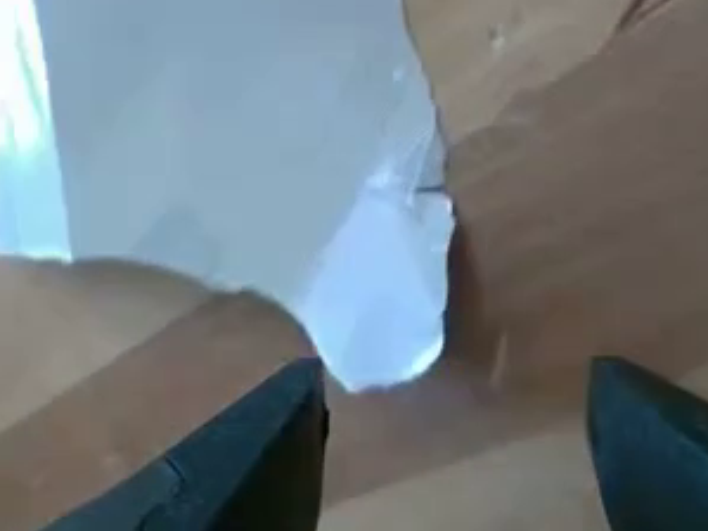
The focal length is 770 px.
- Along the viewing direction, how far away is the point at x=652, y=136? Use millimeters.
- around 100 mm
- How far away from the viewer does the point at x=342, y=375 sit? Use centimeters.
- around 12.4 cm
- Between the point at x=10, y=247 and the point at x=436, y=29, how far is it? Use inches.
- around 4.3 in
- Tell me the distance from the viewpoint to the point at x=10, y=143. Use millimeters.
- around 165 mm
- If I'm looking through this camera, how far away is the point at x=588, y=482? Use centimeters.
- around 11.1 cm
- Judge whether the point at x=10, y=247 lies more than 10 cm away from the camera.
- yes
